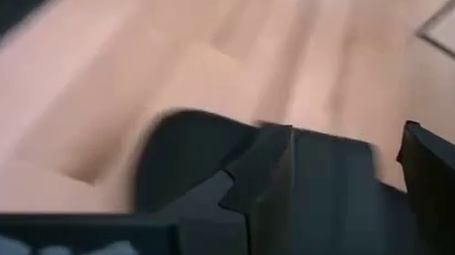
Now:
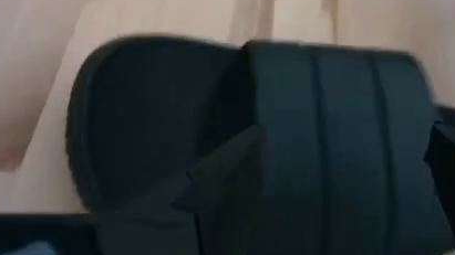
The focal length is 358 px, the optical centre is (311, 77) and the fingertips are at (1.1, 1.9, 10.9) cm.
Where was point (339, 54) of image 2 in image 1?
[314, 137]
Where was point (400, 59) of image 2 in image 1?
[360, 146]
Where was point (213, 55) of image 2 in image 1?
[234, 130]
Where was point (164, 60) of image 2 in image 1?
[200, 127]
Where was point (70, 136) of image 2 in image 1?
[134, 168]
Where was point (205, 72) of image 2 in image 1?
[229, 137]
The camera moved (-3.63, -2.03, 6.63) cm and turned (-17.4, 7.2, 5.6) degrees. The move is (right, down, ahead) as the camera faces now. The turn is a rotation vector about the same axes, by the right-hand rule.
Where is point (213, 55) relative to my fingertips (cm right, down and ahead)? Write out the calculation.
Same point in image 1: (234, 130)
Lens distortion: small
With the camera's turn undone = (234, 130) rotated by (17.4, -7.2, -5.6) degrees = (186, 30)
Disparity in x = 186 - 213 = -27 px
Pixels from centre = 186 - 311 = -125 px
Depth = (focal length * move right - pixels from centre * move ahead) / disparity = (358 * (-3.63) - (-125) * 6.63) / (-27) = (-1299.54 - (-828.75)) / (-27) = -470.79 / (-27) = 17.4 cm
Right of the camera = (x - centre x) * depth / focal length = (213 - 311) * 17.4 / 358 = -4.8 cm
Down from the camera = (y - centre y) * depth / focal length = (55 - 77) * 17.4 / 358 = -1.1 cm
From the fingertips = (right, down, depth) - fingertips = (-4.8, -1.1, 17.4) - (1.1, 1.9, 10.9) = (-5.9, -3.0, 6.5) cm
Would closing now pinch that exact spot? no
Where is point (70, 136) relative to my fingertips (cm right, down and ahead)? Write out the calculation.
Same point in image 1: (134, 168)
Lens distortion: small
With the camera's turn undone = (134, 168) rotated by (17.4, -7.2, -5.6) degrees = (87, 79)
Disparity in y = 79 - 136 = -57 px
Pixels from centre = 79 - 77 = 2 px
Depth = (focal length * move down - pixels from centre * move ahead) / disparity = (358 * (-2.03) - 2 * 6.63) / (-57) = (-726.74 - 13.26) / (-57) = -740 / (-57) = 13.0 cm
Right of the camera: about -8.9 cm
Down from the camera: about 2.2 cm
From the fingertips = (right, down, depth) - fingertips = (-8.9, 2.2, 13.0) - (1.1, 1.9, 10.9) = (-10.0, 0.3, 2.1) cm
Would closing now pinch that exact spot? no
